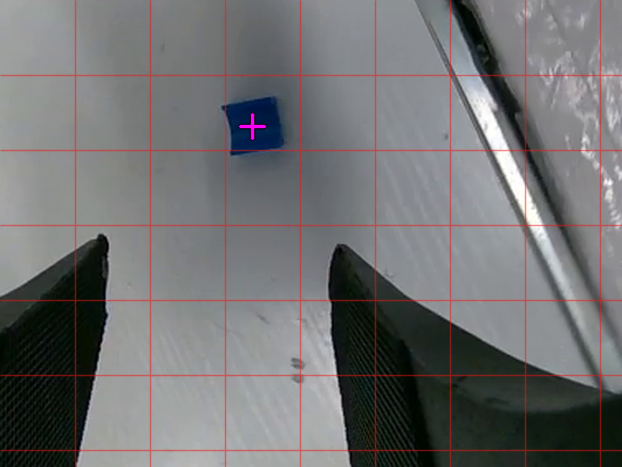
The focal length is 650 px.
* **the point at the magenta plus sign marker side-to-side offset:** Right 8 mm.
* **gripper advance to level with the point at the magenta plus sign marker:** 60 mm.
